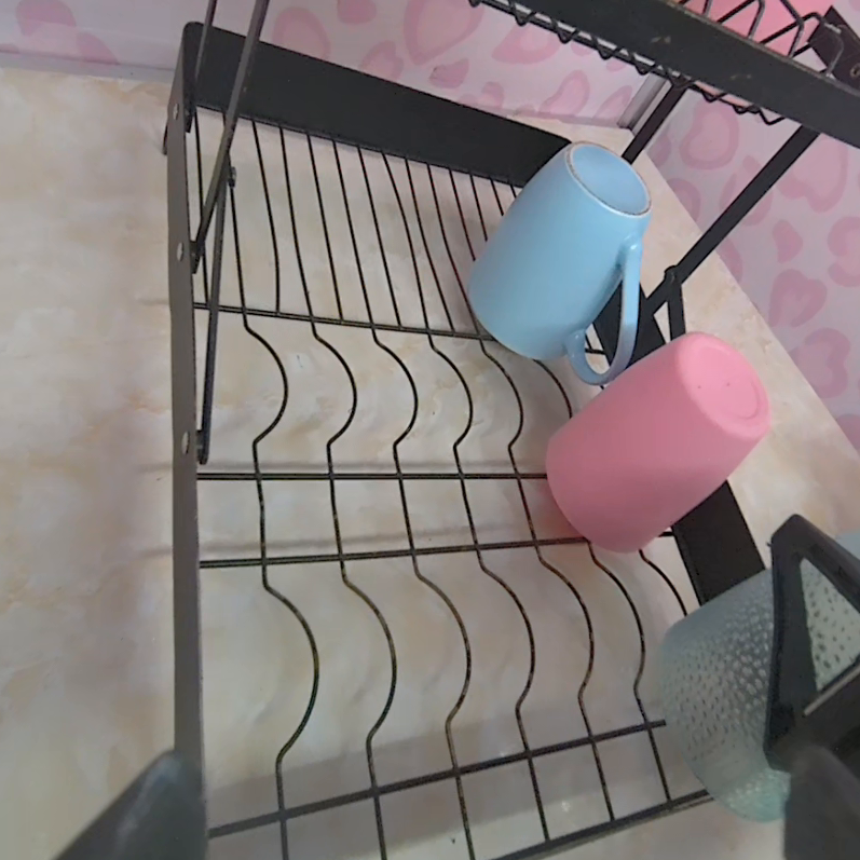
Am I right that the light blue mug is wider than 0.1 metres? nope
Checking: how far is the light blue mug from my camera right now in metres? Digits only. 0.40
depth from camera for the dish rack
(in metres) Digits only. 0.32
